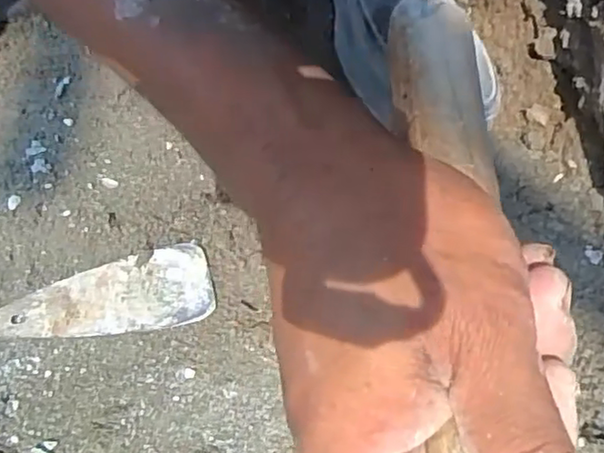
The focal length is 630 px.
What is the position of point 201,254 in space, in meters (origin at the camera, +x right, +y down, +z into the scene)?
(-0.057, 0.016, 0.347)

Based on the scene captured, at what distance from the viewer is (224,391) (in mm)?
311

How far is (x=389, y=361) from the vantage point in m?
0.14

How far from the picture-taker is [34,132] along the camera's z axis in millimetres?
393

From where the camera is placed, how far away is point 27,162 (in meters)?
0.38

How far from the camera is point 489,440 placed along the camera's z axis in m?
0.14

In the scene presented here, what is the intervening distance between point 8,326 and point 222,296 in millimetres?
115

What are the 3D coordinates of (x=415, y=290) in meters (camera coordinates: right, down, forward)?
(0.025, 0.014, 0.139)

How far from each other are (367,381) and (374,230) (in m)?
0.03

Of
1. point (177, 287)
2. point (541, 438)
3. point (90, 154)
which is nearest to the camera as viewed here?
point (541, 438)

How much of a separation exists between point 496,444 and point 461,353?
20mm

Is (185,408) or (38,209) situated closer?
(185,408)

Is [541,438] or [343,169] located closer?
[541,438]

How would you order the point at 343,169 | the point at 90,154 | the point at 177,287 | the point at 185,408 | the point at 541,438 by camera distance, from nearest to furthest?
the point at 541,438 < the point at 343,169 < the point at 185,408 < the point at 177,287 < the point at 90,154

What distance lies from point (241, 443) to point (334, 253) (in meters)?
0.18

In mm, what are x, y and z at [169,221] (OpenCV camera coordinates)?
(-75, -2, 348)

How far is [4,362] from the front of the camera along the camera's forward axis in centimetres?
31.3

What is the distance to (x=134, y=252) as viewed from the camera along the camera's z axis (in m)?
0.34

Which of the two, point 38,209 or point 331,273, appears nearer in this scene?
point 331,273

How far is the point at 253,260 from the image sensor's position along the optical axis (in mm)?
352

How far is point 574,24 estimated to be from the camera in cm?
43.3

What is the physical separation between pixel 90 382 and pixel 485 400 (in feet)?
0.76
